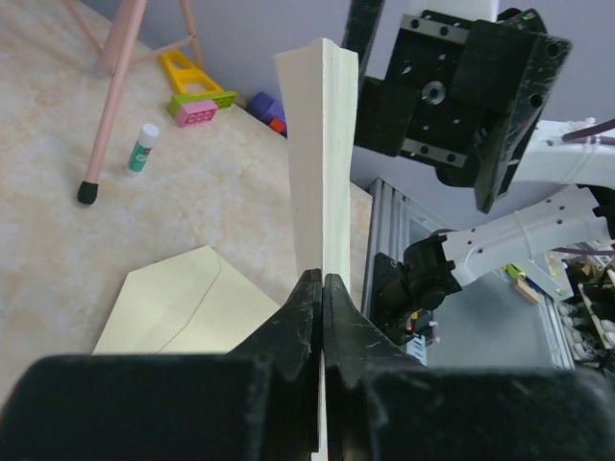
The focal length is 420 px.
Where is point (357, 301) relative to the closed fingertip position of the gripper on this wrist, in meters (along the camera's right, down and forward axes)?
(0.076, 0.094, 0.515)

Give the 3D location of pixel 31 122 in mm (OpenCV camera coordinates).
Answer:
(-337, -132, 513)

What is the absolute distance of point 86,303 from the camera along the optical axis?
0.433m

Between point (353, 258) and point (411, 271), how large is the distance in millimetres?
132

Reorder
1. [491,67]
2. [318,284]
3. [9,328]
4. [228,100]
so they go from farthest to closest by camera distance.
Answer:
[228,100], [9,328], [491,67], [318,284]

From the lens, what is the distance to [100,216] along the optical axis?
495 mm

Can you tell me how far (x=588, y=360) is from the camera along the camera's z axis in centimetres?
254.5

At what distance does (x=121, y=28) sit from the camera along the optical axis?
55.4 centimetres

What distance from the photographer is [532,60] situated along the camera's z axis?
0.804ft

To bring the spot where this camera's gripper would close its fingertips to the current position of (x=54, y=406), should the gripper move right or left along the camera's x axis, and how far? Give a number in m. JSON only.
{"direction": "left", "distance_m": 0.024}

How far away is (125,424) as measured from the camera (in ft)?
0.101

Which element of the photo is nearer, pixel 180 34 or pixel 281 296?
pixel 281 296

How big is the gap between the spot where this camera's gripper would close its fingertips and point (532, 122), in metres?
0.193

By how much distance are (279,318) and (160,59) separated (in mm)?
723

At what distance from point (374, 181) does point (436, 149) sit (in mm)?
605

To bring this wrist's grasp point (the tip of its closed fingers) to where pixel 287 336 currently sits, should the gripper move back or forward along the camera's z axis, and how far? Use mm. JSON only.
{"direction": "back", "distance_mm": 61}

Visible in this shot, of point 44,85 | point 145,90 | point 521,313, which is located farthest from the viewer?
point 521,313

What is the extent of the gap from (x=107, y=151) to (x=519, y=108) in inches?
19.63

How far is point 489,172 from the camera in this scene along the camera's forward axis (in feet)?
0.742

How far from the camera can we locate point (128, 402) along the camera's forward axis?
3.2cm

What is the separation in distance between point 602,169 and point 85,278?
0.554m

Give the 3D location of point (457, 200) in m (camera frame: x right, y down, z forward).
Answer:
(0.333, -0.067, 0.906)

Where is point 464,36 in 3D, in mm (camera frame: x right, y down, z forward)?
(104, -129, 271)

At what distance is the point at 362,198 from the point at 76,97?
511 millimetres

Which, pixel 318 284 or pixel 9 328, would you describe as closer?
pixel 318 284

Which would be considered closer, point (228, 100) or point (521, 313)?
point (228, 100)

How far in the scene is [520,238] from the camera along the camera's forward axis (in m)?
0.526
